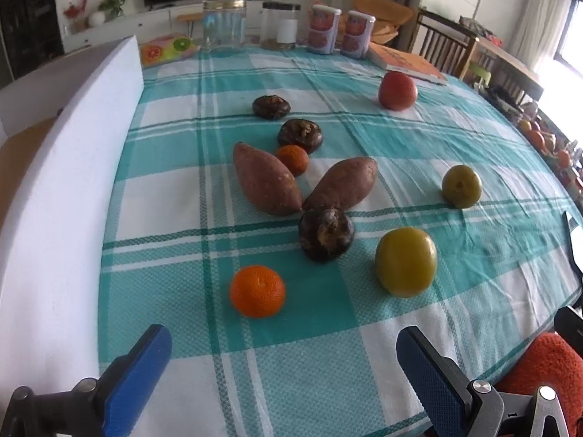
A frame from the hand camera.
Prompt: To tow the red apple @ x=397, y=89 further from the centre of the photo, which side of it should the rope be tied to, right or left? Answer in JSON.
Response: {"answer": "right"}

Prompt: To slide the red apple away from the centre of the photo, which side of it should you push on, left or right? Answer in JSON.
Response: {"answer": "left"}

